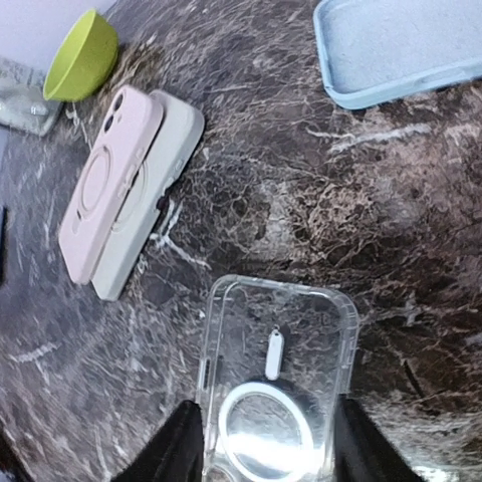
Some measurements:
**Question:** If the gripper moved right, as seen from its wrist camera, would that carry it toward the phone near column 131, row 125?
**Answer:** No

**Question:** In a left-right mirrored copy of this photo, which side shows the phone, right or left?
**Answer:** Right

